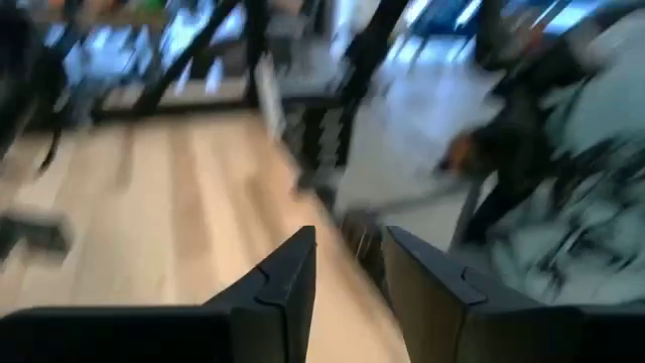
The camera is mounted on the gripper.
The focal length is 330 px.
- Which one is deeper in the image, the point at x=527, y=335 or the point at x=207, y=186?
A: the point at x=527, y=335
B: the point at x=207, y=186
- B
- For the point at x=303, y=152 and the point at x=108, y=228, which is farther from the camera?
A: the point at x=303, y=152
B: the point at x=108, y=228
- A
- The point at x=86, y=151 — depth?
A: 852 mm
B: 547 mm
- B
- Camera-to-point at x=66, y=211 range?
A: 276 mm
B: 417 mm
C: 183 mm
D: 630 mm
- B
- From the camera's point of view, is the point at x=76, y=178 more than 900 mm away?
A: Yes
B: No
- B
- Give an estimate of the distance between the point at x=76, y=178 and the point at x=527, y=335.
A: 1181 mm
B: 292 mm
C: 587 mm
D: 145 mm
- C
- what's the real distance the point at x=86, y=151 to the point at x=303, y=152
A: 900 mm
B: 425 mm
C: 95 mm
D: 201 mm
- B
